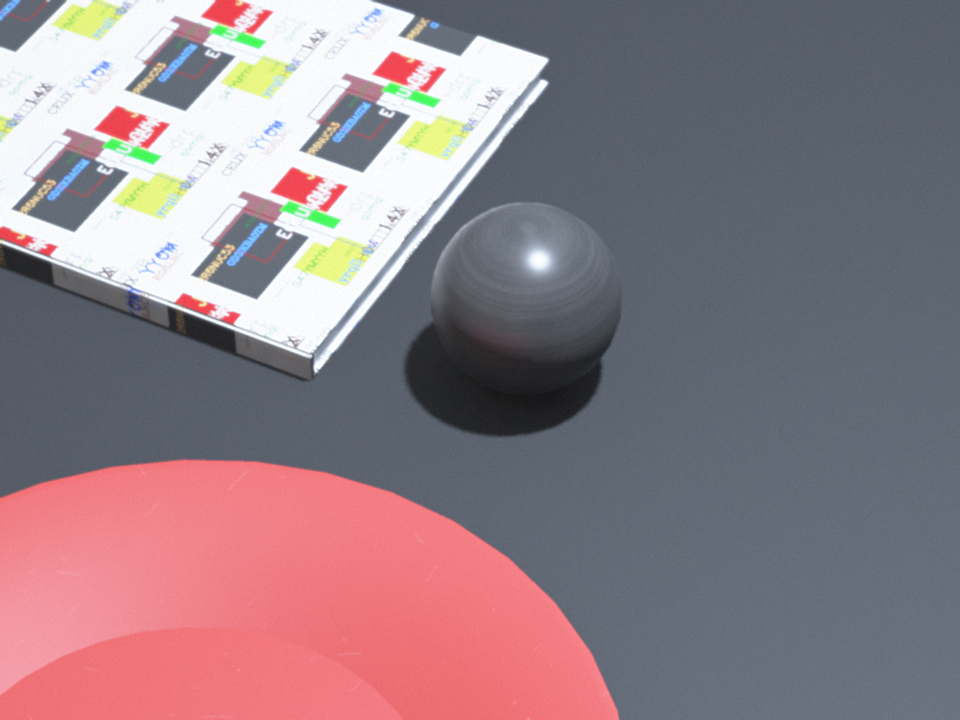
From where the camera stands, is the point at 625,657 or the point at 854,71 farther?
the point at 854,71

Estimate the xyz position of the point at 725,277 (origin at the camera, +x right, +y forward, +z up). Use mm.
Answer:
(76, 967, 26)

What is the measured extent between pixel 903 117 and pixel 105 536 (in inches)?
12.39

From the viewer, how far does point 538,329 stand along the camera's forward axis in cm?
89.3

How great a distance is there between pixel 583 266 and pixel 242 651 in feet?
0.49

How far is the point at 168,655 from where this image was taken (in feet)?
2.80

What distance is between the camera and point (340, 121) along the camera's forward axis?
3.297ft

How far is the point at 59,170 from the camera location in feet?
3.24

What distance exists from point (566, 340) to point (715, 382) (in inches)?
2.39

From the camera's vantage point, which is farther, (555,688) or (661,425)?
(661,425)

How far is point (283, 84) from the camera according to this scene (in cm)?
101.9

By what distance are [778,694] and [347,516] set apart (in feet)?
0.43

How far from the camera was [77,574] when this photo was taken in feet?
2.84

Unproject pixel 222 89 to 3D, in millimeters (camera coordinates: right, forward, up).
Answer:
(-84, 1017, 89)

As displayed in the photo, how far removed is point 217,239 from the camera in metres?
0.96

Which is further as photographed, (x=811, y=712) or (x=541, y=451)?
(x=541, y=451)

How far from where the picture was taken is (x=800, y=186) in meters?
1.00
